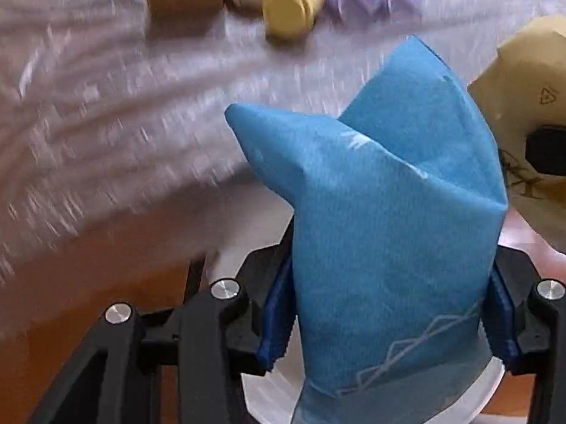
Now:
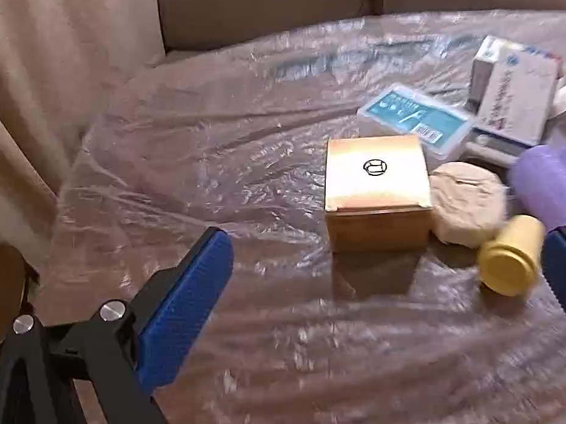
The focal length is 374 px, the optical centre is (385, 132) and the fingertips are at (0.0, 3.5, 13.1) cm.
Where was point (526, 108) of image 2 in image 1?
out of view
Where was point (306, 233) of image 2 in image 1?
[133, 9]
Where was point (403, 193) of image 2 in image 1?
out of view
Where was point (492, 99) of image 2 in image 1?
out of view
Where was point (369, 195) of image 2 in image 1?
out of view
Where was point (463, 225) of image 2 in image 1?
out of view
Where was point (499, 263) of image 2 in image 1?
[279, 5]
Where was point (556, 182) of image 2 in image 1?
out of view
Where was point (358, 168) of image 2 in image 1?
out of view
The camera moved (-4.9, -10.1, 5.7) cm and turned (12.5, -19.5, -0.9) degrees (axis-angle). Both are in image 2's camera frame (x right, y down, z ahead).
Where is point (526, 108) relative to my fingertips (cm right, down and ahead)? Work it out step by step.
In image 1: out of view, so can't triangulate
Estimated depth ≈ 26.7 cm
Right of the camera ≈ 10.6 cm
Down from the camera ≈ -1.8 cm
From the fingertips = (right, down, depth) − fingertips = (10.6, -1.8, 26.7) − (0.0, 3.5, 13.1) = (10.6, -5.3, 13.6) cm
Between the fingers? no
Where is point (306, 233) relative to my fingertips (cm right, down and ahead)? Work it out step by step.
In image 1: (133, 9)
Lens distortion: too large to triangulate
Estimated depth ≈ 22.3 cm
Right of the camera ≈ -4.9 cm
Down from the camera ≈ 6.3 cm
From the fingertips = (right, down, depth) − fingertips = (-4.9, 6.3, 22.3) − (0.0, 3.5, 13.1) = (-4.9, 2.8, 9.2) cm
Between the fingers? no
